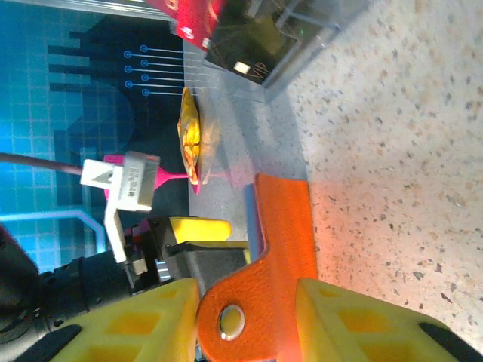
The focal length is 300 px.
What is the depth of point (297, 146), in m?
0.20
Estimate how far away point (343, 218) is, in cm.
15.6
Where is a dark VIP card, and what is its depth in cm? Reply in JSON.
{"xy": [247, 47], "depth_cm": 19.2}
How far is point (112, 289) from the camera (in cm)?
20.1
